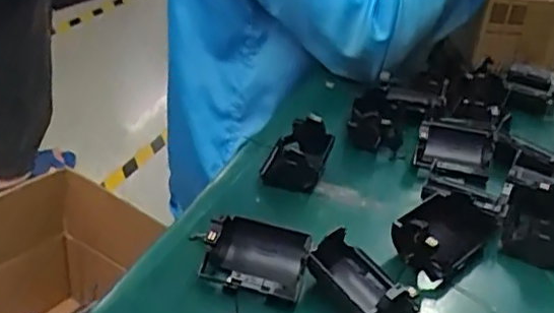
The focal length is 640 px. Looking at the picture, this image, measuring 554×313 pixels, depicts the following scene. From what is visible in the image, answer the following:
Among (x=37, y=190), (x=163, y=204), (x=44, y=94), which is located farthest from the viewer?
(x=163, y=204)

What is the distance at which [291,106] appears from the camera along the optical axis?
0.846 meters

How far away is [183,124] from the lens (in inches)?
39.89

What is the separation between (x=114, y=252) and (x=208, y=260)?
0.882 metres

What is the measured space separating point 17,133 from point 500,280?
148.5 cm

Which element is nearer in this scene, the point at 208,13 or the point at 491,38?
the point at 491,38

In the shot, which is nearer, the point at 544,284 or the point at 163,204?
the point at 544,284

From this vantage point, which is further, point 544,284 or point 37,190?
point 37,190

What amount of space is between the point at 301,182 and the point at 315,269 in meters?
0.123

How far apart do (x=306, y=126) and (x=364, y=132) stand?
69mm

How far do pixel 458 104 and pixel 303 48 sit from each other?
0.234 m

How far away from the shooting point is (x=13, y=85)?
1653 millimetres

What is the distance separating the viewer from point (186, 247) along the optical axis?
1.599 ft

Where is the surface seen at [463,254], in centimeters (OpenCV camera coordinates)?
(14.6, 7.7, 49.4)

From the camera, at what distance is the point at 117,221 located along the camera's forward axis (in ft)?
4.056

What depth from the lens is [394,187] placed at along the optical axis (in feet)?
1.896

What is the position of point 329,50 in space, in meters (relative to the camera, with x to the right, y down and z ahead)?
(0.064, -0.129, 0.776)

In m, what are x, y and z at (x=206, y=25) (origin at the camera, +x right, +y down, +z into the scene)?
(-0.100, -0.185, 0.907)

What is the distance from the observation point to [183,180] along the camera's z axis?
1077 millimetres

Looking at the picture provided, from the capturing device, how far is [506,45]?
2.594 ft

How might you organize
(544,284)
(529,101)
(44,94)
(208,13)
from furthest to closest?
1. (44,94)
2. (208,13)
3. (529,101)
4. (544,284)

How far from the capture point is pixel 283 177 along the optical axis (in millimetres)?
551

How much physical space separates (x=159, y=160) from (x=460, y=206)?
5.488 feet
